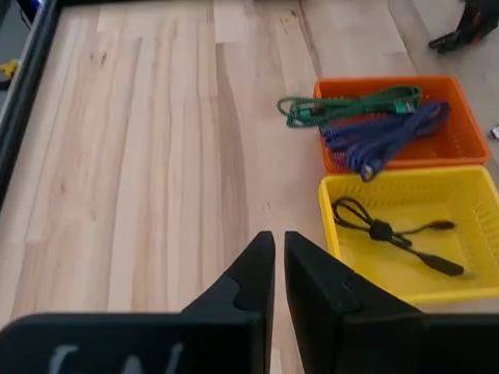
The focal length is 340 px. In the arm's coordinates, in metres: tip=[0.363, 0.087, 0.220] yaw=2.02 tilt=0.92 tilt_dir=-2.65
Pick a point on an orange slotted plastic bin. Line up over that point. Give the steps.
Orange slotted plastic bin: pixel (453, 147)
Spot straight below the gripper: (278, 346)
Error right in the picture ≈ 0.191 m
Error up in the picture ≈ 0.181 m
Picture right, in the arm's axes = (cos(yaw), sin(yaw)) = (cos(2.02), sin(2.02)) = (-0.434, 0.901)
Picture up, in the arm's axes = (-sin(yaw), cos(yaw)) = (-0.901, -0.434)
Move = error right * picture right + error up * picture up = 0.191 * (-0.434, 0.901) + 0.181 * (-0.901, -0.434) = (-0.246, 0.094) m
Target = tip + move = (0.363, 0.087) + (-0.246, 0.094) = (0.117, 0.181) m
Distance to move = sqrt((-0.246)^2 + 0.094^2) = 0.263 m
Already lined up (within 0.02 m)? 0.263 >= 0.02, so no
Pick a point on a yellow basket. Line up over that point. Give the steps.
Yellow basket: pixel (415, 196)
Spot straight below the gripper: (278, 346)
Error right in the picture ≈ 0.142 m
Error up in the picture ≈ 0.130 m
Picture right, in the arm's axes = (cos(yaw), sin(yaw)) = (cos(2.02), sin(2.02)) = (-0.434, 0.901)
Picture up, in the arm's axes = (-sin(yaw), cos(yaw)) = (-0.901, -0.434)
Move = error right * picture right + error up * picture up = 0.142 * (-0.434, 0.901) + 0.130 * (-0.901, -0.434) = (-0.179, 0.072) m
Target = tip + move = (0.363, 0.087) + (-0.179, 0.072) = (0.184, 0.159) m
Distance to move = sqrt((-0.179)^2 + 0.072^2) = 0.193 m
Already lined up (within 0.02 m)? 0.193 >= 0.02, so no
